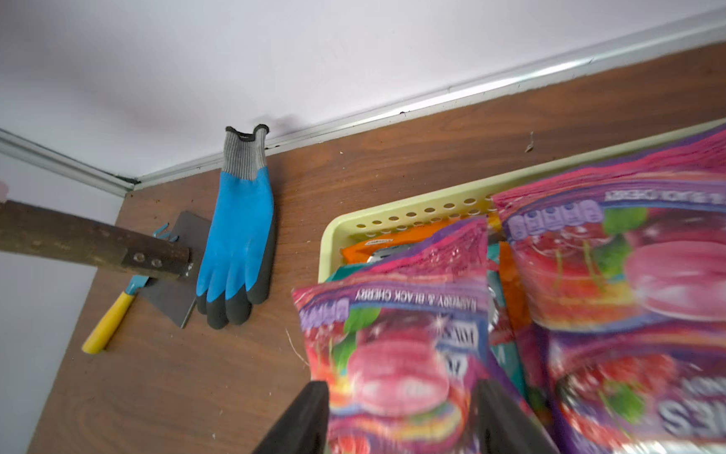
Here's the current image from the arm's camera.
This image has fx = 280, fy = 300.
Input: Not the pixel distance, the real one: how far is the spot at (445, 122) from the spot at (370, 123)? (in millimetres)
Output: 102 mm
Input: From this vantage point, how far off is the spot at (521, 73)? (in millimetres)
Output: 288 mm
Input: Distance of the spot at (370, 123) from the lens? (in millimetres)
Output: 379 mm
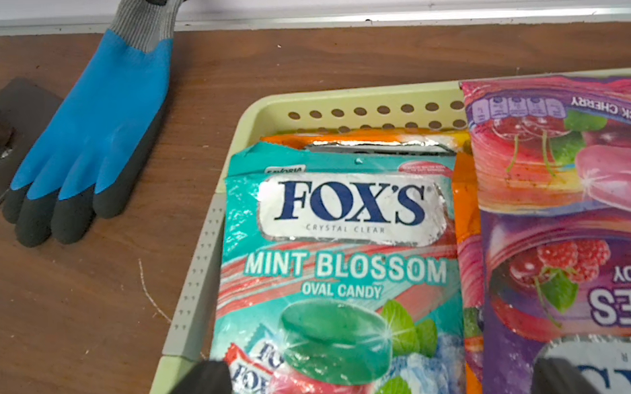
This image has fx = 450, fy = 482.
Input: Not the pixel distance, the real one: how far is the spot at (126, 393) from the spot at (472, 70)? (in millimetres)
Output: 341 mm
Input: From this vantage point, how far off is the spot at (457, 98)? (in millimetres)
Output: 257 mm
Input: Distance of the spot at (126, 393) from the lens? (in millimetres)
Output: 332 mm
